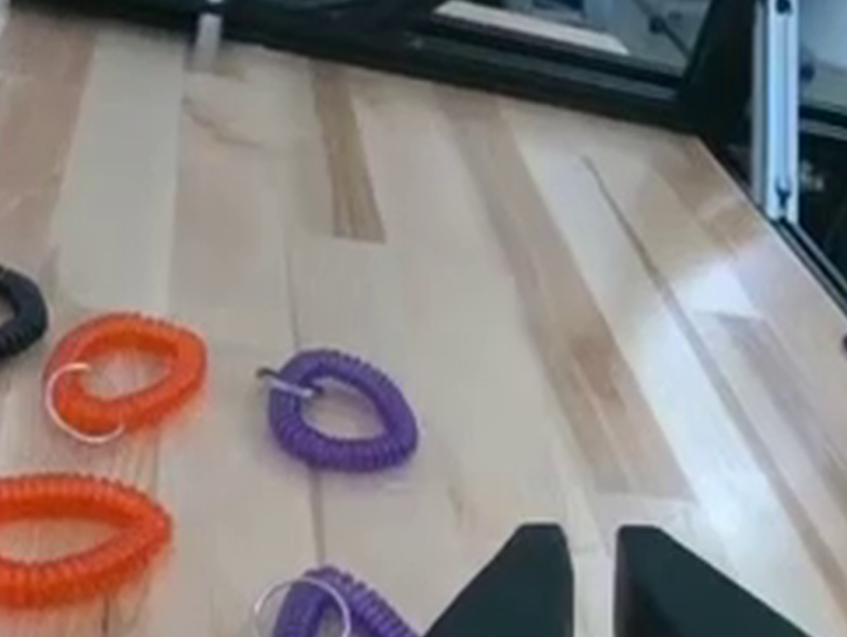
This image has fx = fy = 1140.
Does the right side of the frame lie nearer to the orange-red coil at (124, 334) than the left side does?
No
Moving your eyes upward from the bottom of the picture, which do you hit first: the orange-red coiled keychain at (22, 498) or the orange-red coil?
The orange-red coiled keychain
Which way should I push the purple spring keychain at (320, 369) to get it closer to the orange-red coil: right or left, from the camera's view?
Left
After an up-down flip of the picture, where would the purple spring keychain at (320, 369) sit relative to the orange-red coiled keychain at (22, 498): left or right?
Right
